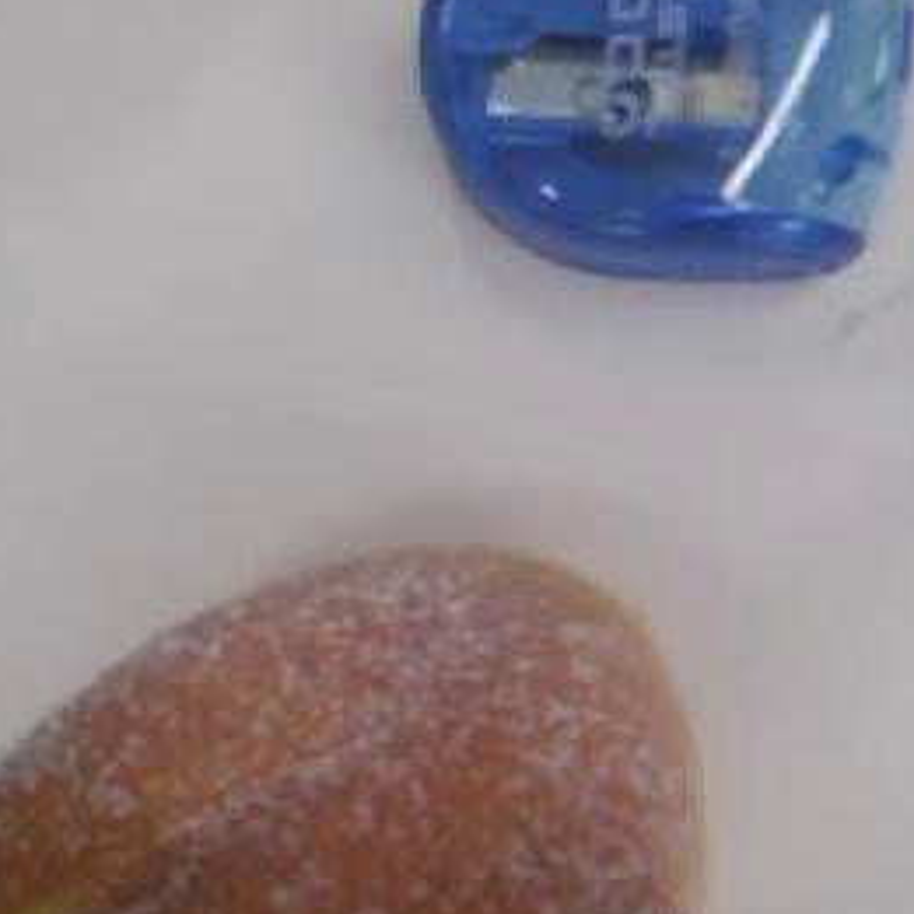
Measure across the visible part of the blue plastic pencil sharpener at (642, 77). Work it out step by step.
Real size ≈ 3.9 cm
Edge pixels: (421, 77), (912, 77)
Size in pixels = 912 - 421 = 491 px
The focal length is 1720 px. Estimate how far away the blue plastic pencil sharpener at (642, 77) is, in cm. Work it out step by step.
Depth = focal length · real size / size in pixels = 1720 · 3.9 / 491 = 13.7 cm
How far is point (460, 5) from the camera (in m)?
0.14
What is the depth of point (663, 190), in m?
0.14
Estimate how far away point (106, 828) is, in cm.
11.9
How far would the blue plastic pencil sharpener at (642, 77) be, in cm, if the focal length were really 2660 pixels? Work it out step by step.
Depth = focal length · real size / size in pixels = 2660 · 3.9 / 491 = 21.1 cm
